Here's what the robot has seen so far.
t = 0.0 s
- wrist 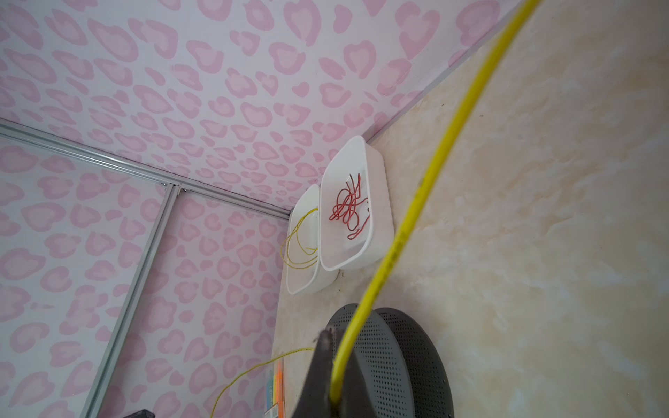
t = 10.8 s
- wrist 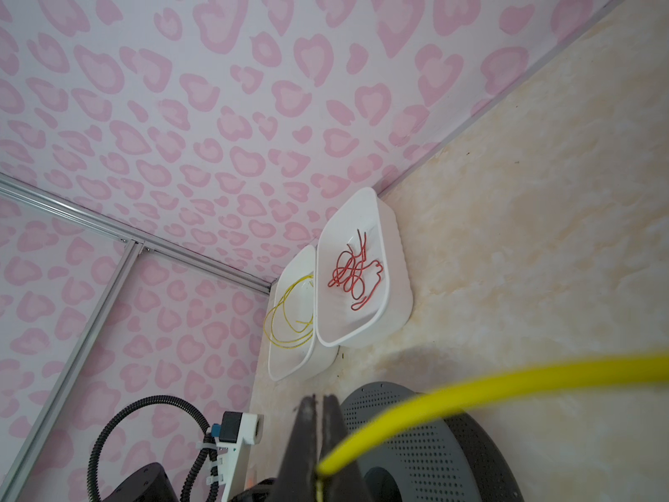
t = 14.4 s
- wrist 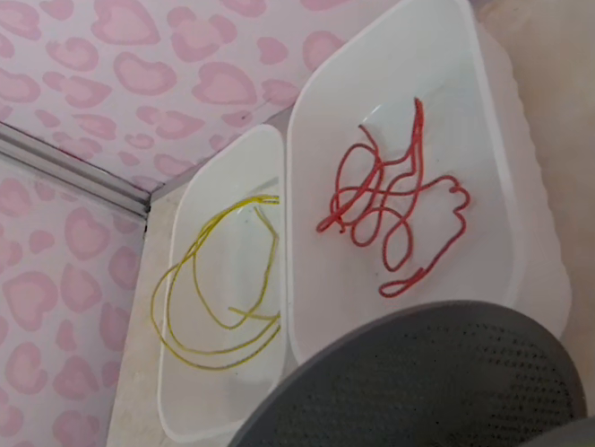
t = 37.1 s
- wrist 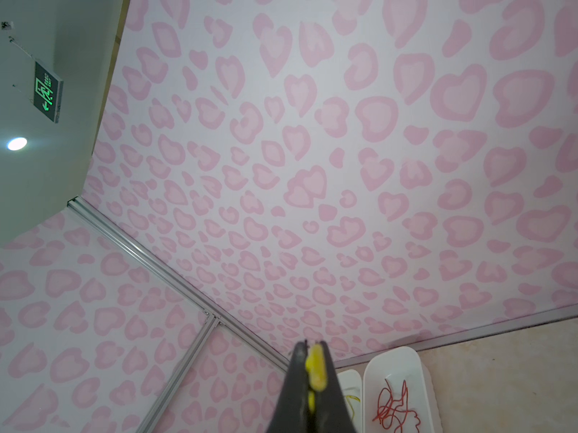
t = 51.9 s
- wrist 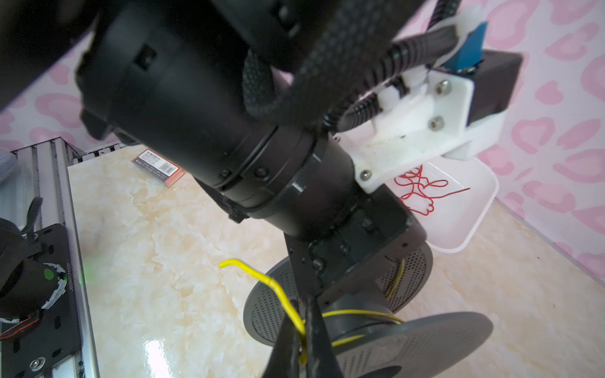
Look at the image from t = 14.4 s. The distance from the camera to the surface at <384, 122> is 51.1 cm.
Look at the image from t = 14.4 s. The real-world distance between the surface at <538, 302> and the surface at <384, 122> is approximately 21.5 cm.
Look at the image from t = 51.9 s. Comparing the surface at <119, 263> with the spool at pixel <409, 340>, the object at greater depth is the surface at <119, 263>.
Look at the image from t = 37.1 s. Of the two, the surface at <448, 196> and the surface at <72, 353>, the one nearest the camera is the surface at <448, 196>.
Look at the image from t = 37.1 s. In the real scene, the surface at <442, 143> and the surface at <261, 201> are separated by 39.0 cm, point to point.
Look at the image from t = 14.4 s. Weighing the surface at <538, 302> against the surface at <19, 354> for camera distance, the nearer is the surface at <538, 302>.
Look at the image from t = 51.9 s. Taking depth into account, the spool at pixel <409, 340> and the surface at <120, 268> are 39.6 cm apart.
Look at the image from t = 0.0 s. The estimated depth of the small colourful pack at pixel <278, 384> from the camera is 59.9 cm.
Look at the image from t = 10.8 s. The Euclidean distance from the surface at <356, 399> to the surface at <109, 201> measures 73.3 cm.
